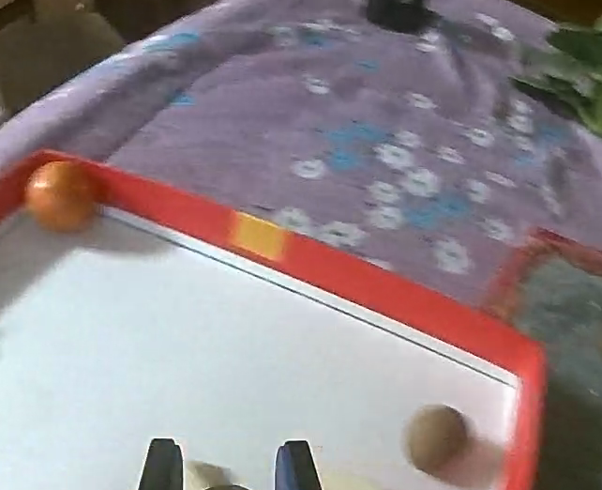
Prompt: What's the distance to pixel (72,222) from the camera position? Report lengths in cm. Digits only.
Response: 26.0

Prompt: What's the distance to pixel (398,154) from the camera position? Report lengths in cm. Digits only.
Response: 37.3

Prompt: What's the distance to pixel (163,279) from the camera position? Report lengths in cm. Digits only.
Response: 25.3

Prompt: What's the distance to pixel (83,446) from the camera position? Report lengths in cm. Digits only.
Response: 18.4

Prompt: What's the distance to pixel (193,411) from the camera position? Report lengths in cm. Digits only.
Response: 20.5

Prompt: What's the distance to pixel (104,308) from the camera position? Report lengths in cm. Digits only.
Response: 23.4

